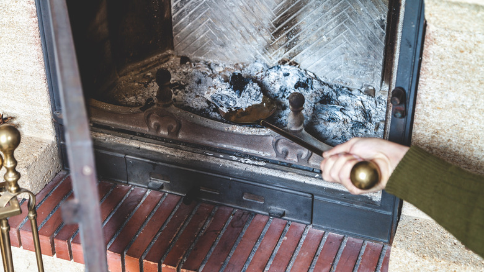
- Tell which is farther away: the shovel handle seen at 357,172 or the metal fireplace lip seen at 203,132.
(A) the shovel handle
(B) the metal fireplace lip
- B
- What distance separates the red brick seen at 72,228 from the metal fireplace lip seen at 203,132?
(A) 0.2 m
(B) 0.3 m
- B
